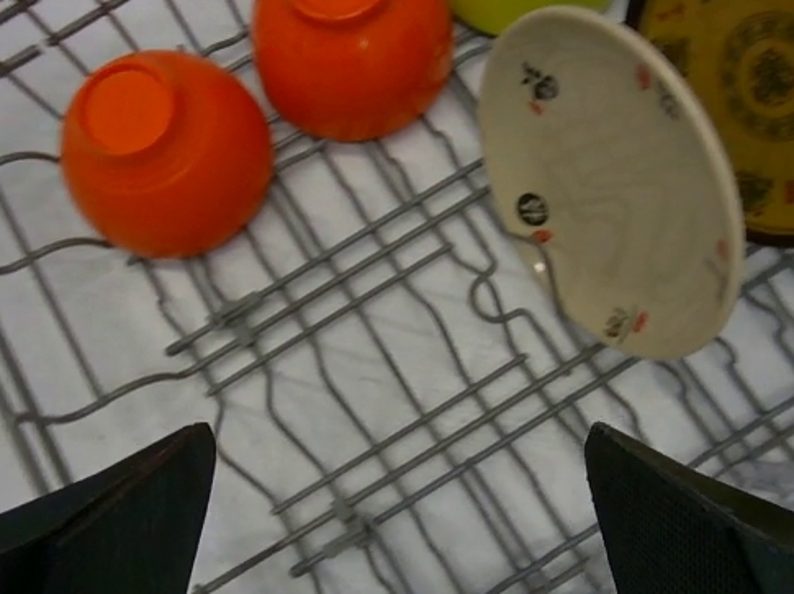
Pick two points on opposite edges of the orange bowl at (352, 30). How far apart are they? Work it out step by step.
True size ≈ 9.9 cm
Edges: (254, 43), (451, 43)
Size in pixels = 451 - 254 = 197 px
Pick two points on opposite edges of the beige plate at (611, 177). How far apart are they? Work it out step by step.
True size ≈ 14.4 cm
Edges: (518, 22), (707, 342)
Size in pixels = sqrt((707 - 518)^2 + (342 - 22)^2) = 372 px
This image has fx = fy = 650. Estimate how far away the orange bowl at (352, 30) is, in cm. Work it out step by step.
Depth = focal length * true size / size in pixels = 650 * 9.9 / 197 = 32.7 cm
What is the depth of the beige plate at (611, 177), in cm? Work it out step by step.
Depth = focal length * true size / size in pixels = 650 * 14.4 / 372 = 25.2 cm
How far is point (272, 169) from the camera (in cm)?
34.2
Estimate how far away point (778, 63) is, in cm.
26.4
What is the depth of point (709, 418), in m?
0.315
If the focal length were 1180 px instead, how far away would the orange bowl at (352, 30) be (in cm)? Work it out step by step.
Depth = focal length * true size / size in pixels = 1180 * 9.9 / 197 = 59.3 cm
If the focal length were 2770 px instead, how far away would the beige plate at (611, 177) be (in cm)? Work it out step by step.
Depth = focal length * true size / size in pixels = 2770 * 14.4 / 372 = 107.2 cm
